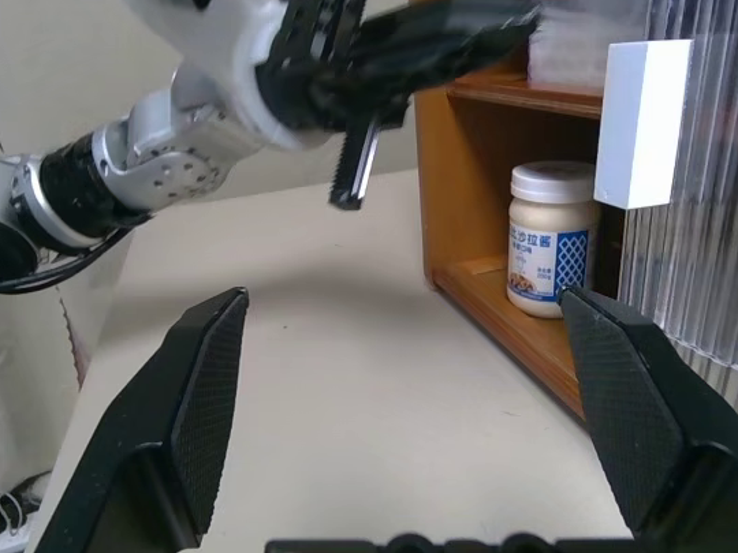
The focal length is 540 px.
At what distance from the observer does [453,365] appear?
34.3cm

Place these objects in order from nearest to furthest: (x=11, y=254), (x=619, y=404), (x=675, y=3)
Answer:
(x=619, y=404) → (x=675, y=3) → (x=11, y=254)

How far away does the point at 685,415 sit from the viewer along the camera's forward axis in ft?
0.230

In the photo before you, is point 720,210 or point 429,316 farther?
point 429,316

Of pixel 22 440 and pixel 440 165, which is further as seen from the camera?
pixel 22 440

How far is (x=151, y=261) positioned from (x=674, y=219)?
47.0 cm

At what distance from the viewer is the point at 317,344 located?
0.375 m

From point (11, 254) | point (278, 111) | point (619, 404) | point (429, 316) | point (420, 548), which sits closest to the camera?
point (420, 548)

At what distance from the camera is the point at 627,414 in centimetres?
8.1

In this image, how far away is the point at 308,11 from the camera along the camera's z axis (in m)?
0.220

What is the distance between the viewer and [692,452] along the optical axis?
6.7 cm

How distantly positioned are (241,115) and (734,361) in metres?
0.219

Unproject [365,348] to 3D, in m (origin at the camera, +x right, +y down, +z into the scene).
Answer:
(-0.003, 0.050, 0.369)

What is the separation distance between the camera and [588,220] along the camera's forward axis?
0.312 m

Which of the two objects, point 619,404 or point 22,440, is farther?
point 22,440

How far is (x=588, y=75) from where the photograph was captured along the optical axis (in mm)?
269

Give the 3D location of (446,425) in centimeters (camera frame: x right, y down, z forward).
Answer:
(4.2, 8.2, 29.5)

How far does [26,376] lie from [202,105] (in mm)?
940

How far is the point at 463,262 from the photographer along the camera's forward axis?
406 mm

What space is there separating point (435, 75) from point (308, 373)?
8.31 inches

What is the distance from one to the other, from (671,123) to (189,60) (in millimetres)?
197

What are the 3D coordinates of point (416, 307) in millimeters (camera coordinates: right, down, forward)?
(35, 24, 408)

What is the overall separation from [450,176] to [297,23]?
0.183 metres
